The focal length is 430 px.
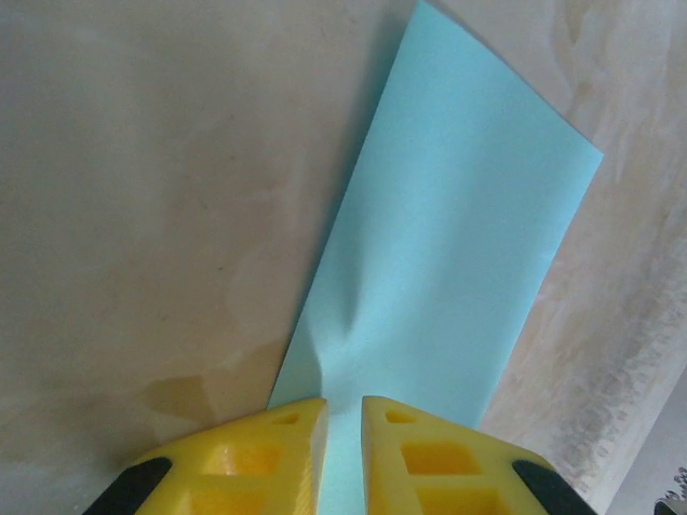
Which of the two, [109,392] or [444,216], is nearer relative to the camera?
[109,392]

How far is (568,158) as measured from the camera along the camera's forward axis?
0.122 meters

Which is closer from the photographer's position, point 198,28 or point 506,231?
point 198,28

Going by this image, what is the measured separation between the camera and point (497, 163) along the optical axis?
3.94 inches

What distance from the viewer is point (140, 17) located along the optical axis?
47 millimetres

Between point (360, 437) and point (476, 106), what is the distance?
8.2 centimetres

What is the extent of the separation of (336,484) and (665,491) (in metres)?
0.643

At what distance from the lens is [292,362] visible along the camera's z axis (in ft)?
0.266

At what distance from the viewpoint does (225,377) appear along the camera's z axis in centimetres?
7.2

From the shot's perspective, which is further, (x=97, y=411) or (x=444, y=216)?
(x=444, y=216)

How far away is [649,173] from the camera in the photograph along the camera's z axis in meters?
0.172

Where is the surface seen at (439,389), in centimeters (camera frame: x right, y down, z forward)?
(2.8, 3.8, 12.3)

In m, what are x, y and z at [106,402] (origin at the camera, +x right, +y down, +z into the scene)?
(-0.034, 0.021, 0.060)

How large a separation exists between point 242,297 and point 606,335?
0.713 ft

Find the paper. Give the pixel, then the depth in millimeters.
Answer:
(450, 246), 100 millimeters

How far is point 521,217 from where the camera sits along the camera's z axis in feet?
0.383

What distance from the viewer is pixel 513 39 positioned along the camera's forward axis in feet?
0.290

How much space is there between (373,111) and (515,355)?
0.375 ft
